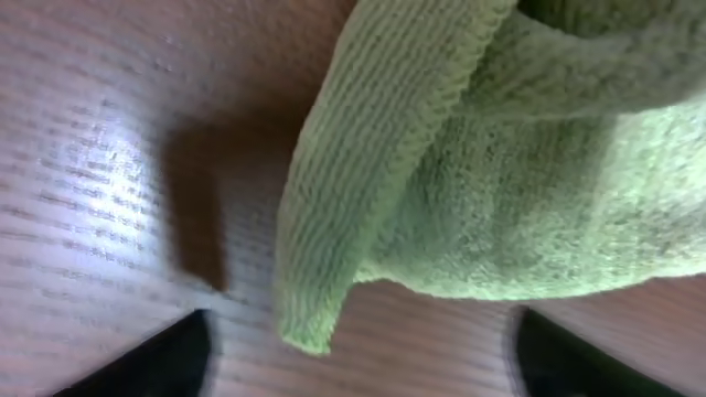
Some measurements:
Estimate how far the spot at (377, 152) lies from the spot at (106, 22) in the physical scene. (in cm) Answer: 6.4 centimeters
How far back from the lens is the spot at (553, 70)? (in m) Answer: 0.072 meters
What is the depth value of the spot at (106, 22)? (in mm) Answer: 74 millimeters
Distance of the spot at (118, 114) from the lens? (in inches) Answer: 3.2 inches
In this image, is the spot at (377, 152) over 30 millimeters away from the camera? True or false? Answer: true
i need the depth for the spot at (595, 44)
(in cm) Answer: 7.0 centimeters
